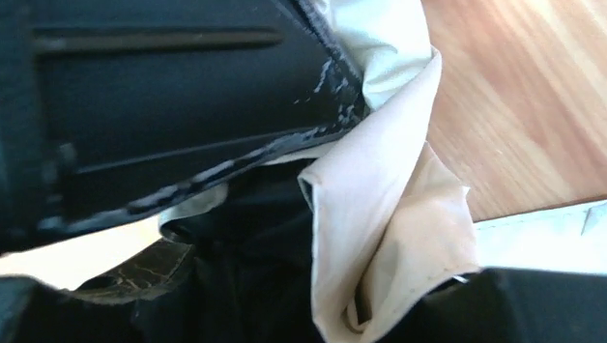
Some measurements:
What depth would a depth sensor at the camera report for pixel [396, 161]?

Approx. 10.1 centimetres.

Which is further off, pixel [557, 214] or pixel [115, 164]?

Pixel [557, 214].

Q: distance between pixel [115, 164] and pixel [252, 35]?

Approx. 3.4 centimetres.

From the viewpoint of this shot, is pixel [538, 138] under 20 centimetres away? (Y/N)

Y.

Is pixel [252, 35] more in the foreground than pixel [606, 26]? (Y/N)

Y.

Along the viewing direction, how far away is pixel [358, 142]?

Approx. 9.1 centimetres.

